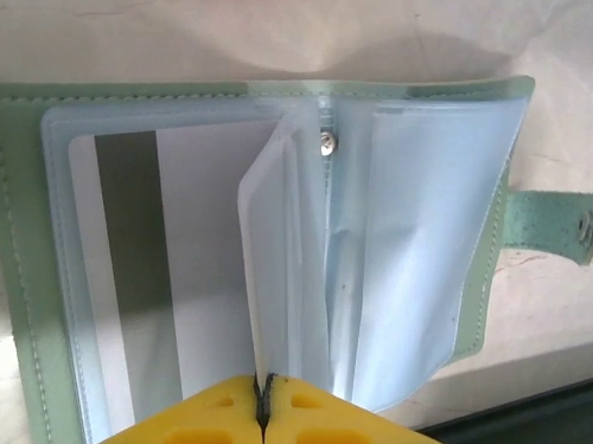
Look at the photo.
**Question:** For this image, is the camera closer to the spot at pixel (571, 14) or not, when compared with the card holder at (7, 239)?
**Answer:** No

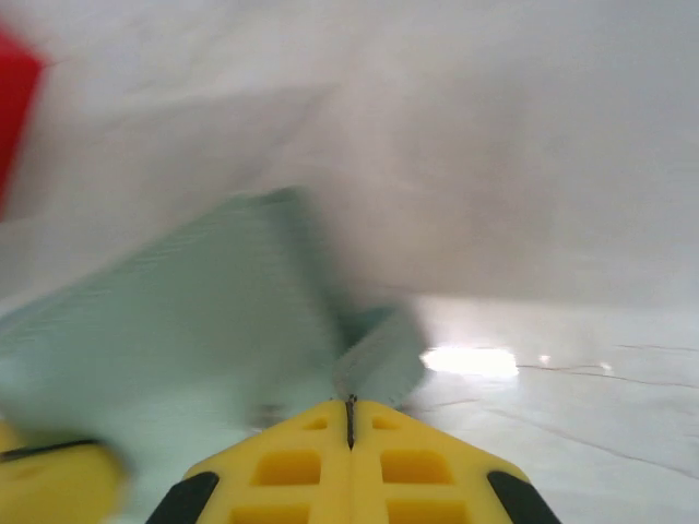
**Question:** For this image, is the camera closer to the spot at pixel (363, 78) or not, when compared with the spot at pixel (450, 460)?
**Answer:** No

